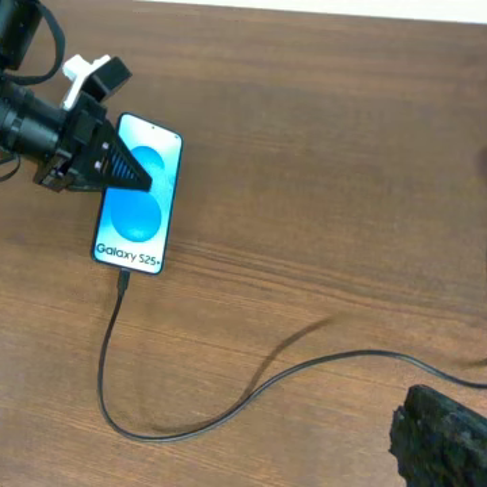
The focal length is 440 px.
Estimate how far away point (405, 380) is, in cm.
39.8
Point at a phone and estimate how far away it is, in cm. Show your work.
Location: (133, 225)
Edge pixels: (126, 267), (150, 123)
Apparent size = √((150 - 126)² + (267 - 123)²) = 146 px
Real size ≈ 15.7 cm
Depth = focal length × real size / apparent size = 440 × 15.7 / 146 = 47.3 cm
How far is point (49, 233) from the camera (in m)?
0.504
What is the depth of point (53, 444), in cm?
40.4
